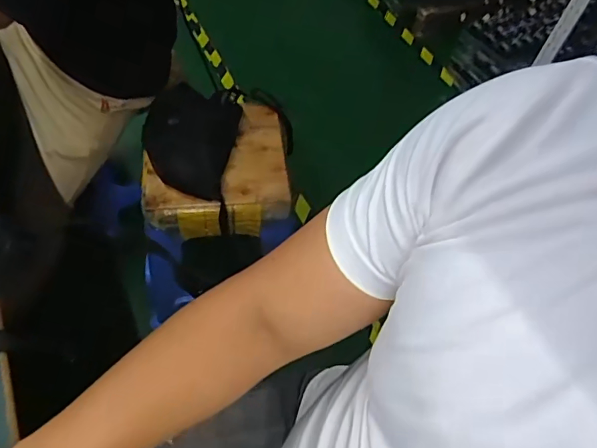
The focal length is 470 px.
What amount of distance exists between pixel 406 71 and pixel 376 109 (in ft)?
0.64

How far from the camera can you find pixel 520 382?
0.680ft

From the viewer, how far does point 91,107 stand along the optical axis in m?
0.93

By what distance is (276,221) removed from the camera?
94.8cm

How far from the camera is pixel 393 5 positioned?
1904mm

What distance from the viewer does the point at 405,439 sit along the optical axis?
274 millimetres

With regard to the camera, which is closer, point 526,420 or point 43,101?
point 526,420

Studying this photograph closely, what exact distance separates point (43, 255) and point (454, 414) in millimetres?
1210

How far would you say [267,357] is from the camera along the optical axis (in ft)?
1.28

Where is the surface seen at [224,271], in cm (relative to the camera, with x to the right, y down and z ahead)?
(-15.9, 10.0, 100.2)

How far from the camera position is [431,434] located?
25.1 cm

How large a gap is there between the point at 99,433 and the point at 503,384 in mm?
313

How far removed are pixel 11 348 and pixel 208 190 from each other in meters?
0.47

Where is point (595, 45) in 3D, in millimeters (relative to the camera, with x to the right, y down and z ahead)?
(1042, -628, 1744)

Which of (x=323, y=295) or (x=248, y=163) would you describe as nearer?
(x=323, y=295)

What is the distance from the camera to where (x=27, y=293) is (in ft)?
3.70

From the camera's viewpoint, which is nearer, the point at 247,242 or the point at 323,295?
the point at 323,295

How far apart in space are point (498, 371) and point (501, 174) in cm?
9.4

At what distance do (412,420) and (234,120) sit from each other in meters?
0.81

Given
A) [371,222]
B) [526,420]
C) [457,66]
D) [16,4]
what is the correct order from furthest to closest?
1. [457,66]
2. [16,4]
3. [371,222]
4. [526,420]

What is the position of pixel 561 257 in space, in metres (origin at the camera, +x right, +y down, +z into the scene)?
(0.113, 0.014, 0.213)

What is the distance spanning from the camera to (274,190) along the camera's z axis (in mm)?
917

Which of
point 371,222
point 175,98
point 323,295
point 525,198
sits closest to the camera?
point 525,198
